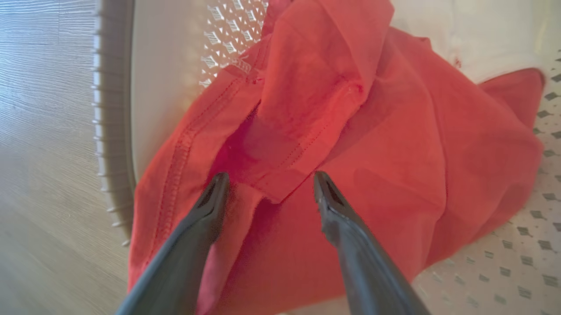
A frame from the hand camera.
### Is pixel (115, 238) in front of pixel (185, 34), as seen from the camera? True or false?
false

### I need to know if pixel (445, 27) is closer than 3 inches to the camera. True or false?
false

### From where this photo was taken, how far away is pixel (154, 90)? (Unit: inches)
around 3.6 inches

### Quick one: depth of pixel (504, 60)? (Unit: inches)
around 5.7 inches

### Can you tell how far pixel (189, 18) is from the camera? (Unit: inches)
around 4.0 inches

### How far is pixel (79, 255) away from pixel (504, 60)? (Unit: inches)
around 26.6 inches

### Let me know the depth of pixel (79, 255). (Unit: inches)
around 16.1 inches

